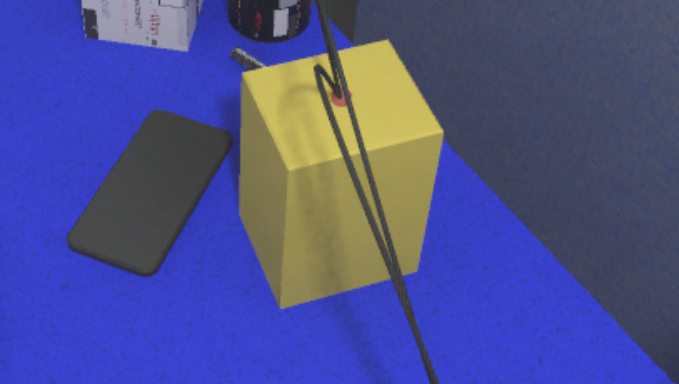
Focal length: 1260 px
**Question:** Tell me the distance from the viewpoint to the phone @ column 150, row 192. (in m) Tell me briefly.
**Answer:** 0.970 m from the camera.

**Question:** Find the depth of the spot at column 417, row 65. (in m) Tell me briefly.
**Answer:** 1.618 m, roughly.

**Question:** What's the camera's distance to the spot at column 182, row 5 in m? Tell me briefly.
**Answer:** About 1.043 m.

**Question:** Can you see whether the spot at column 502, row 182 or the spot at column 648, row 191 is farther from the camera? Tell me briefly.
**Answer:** That's the spot at column 502, row 182.

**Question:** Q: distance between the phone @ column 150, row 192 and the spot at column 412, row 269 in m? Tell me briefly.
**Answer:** Close to 0.209 m.

